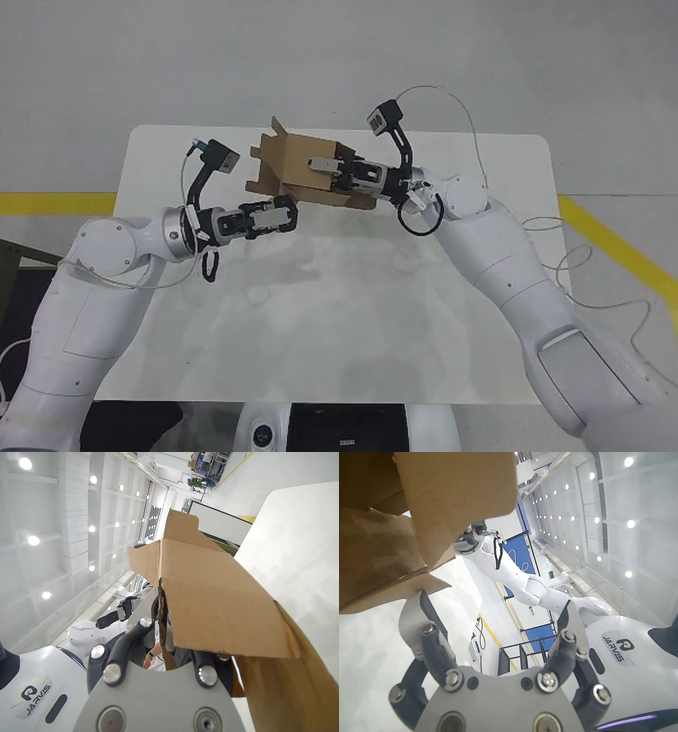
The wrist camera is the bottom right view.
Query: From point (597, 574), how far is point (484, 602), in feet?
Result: Estimated: 15.8 feet.
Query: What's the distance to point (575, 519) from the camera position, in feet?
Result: Approximately 15.8 feet.
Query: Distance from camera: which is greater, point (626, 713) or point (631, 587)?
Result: Point (631, 587) is the more distant one.
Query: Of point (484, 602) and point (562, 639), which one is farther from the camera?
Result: Probably point (484, 602).
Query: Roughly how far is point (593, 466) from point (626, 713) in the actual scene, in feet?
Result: Around 18.2 feet.
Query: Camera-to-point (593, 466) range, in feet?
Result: Around 10.7 feet.
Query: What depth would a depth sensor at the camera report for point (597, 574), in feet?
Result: That's 15.6 feet.
